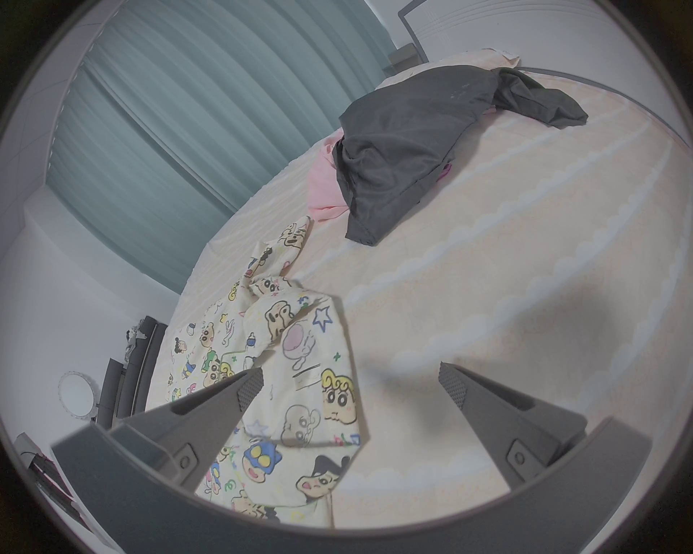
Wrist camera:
The real-world distance between pixel [179, 291] and pixel [457, 422] is approximately 295.6 cm.
The range from the camera to pixel [412, 416] is 10.2 cm.
The actual distance between pixel [200, 244] and pixel [297, 403] is close to 203.4 cm.
Of pixel [186, 254] and pixel [179, 291], the camera is closer to pixel [186, 254].
Pixel [341, 375] is at a depth of 14.0 cm.
The distance from the camera to pixel [457, 422] comes out to 8.5 cm.
A straight line from pixel [186, 254] to pixel [412, 416] would be 231.3 cm long.
